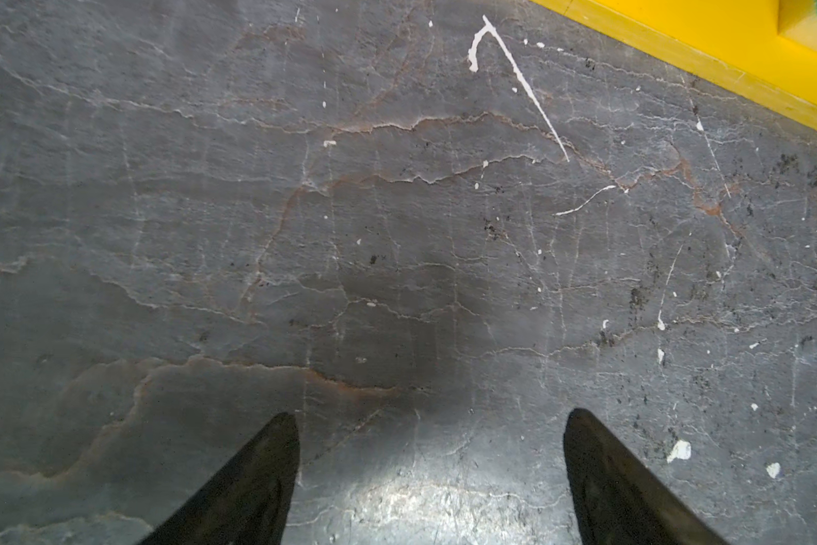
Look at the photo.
The arm's lateral step to align the jaws with the yellow bottom board at pixel x=693, y=8 is 12 centimetres right.
The approach-axis offset between the TCP and the yellow bottom board at pixel x=693, y=8 is 13 centimetres.
